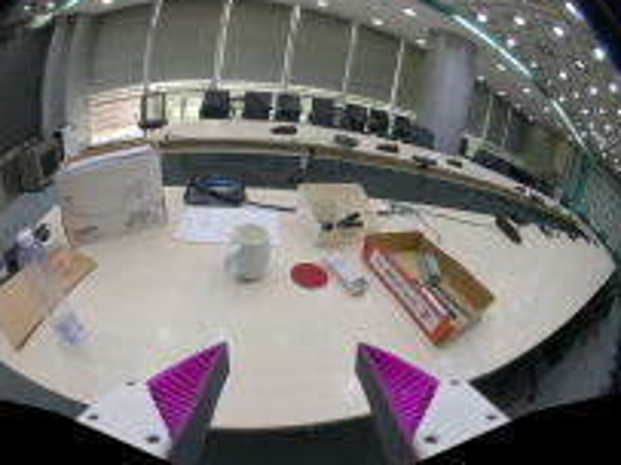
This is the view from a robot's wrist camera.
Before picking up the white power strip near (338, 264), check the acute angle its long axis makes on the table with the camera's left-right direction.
54°
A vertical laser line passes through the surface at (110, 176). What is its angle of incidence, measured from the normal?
89°
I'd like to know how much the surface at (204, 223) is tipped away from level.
1°
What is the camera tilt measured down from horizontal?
30°
